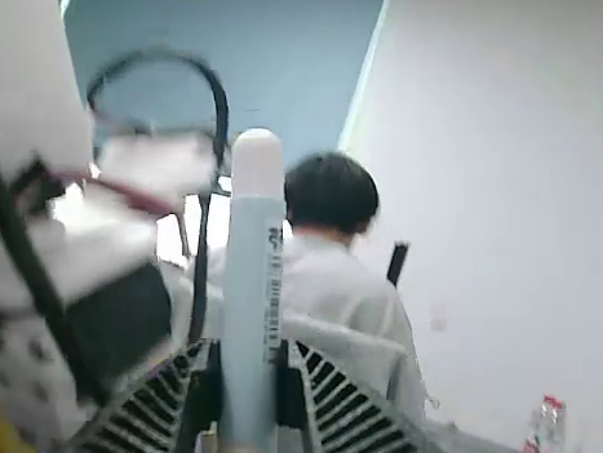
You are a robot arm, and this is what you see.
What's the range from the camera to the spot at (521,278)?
The spot at (521,278) sits about 1.84 m away.

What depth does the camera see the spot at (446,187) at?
I'd estimate 1.98 m.

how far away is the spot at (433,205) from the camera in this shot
I'd estimate 1.98 m.

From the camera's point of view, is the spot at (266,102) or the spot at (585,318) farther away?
Looks like the spot at (266,102).

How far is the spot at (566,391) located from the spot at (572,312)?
It comes to 0.23 m.

